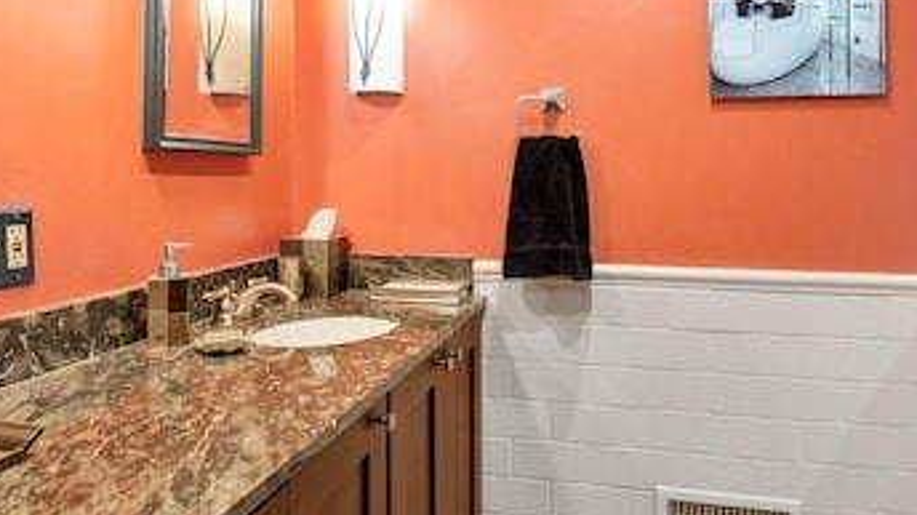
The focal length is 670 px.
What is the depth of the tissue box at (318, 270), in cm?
178.9
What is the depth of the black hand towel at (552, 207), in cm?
171.2
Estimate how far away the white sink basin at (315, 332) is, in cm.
147.5
